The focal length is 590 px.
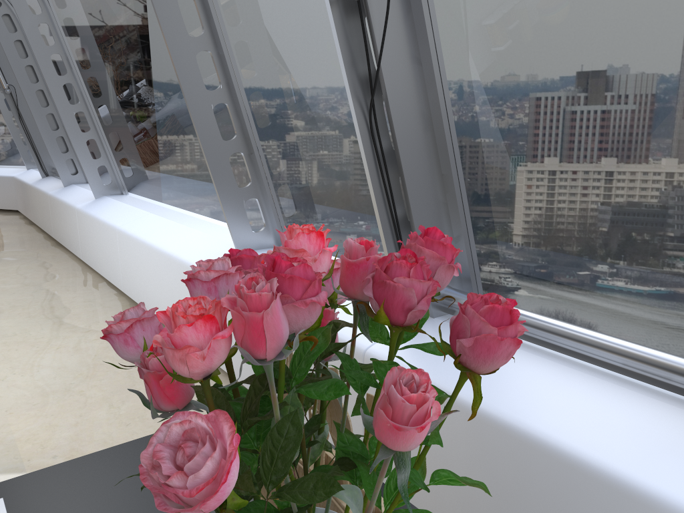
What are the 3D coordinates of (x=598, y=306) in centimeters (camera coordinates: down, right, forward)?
(17, 88, 202)

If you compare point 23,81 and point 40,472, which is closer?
point 40,472

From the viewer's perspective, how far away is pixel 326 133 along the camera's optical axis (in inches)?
114

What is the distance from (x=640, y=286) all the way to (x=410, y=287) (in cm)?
162

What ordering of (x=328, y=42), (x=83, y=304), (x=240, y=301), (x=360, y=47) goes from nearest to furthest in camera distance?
(x=240, y=301) → (x=360, y=47) → (x=328, y=42) → (x=83, y=304)

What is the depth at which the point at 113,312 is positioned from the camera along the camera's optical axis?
4859 mm

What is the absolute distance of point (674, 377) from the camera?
5.63 feet

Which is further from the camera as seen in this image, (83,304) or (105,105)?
(105,105)

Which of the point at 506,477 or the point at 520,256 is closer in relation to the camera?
the point at 506,477

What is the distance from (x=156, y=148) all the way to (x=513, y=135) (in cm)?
378

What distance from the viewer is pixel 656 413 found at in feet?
5.50

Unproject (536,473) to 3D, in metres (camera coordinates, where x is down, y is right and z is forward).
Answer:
(0.64, 0.57, 1.74)

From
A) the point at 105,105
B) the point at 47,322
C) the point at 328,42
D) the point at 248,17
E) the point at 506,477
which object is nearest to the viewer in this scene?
the point at 506,477

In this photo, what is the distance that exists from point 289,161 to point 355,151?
65 cm

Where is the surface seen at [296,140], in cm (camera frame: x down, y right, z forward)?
(-62, -24, 315)

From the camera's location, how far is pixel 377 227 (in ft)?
9.47

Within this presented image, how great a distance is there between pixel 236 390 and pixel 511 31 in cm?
163

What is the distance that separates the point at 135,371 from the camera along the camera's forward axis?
373 centimetres

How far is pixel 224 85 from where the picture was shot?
11.2ft

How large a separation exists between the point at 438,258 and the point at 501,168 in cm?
167

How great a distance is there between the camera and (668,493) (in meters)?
1.45

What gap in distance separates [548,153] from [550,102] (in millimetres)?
167

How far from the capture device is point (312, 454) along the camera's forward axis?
635 mm
